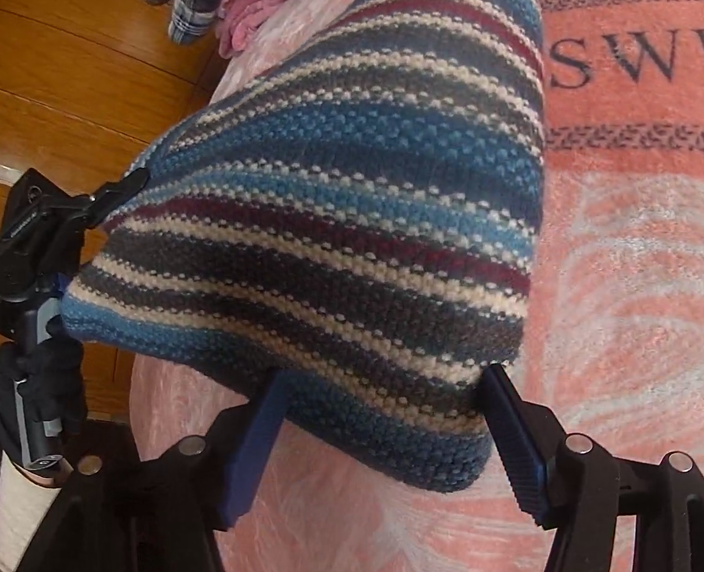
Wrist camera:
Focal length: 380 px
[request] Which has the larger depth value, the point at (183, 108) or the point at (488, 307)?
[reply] point at (183, 108)
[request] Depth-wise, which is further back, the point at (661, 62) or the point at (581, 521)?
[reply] point at (661, 62)
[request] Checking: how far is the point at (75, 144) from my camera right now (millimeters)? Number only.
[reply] 1253
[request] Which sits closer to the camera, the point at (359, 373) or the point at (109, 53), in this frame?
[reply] point at (359, 373)
